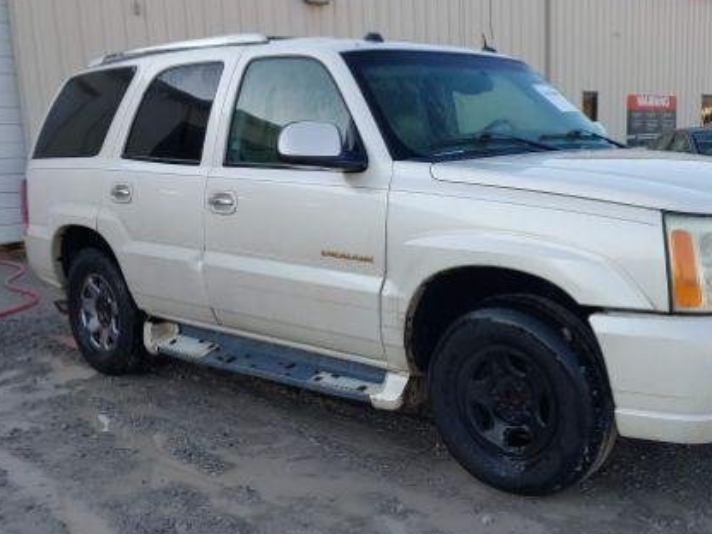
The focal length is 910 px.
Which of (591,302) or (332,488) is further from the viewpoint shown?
(332,488)

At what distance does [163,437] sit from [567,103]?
282cm

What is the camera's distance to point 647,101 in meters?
19.2

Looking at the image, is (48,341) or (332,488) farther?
(48,341)

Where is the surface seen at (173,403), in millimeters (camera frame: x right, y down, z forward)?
(-1040, 781, 5305)

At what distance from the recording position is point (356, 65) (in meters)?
4.36

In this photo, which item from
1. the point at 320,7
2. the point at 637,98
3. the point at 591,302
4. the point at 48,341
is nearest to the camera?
the point at 591,302

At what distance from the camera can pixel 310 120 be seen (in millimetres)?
4305

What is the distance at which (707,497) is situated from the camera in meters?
3.68

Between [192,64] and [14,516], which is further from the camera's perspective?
[192,64]

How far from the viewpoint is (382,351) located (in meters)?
4.08

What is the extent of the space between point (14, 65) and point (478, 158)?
822cm

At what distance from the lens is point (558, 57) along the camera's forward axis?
659 inches

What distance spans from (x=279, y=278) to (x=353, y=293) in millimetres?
478

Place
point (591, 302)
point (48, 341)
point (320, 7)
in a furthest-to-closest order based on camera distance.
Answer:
point (320, 7) → point (48, 341) → point (591, 302)

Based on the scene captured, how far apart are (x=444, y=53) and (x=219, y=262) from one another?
1.58 meters

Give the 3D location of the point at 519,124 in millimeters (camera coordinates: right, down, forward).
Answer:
(814, -711, 4534)

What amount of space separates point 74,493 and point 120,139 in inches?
88.3

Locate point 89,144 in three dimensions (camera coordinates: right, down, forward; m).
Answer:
(-1.61, -0.74, 5.74)

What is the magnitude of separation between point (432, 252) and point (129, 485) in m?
1.72

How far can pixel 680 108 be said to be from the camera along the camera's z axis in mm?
20215

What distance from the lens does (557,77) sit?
16797 millimetres

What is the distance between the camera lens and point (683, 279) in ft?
10.3
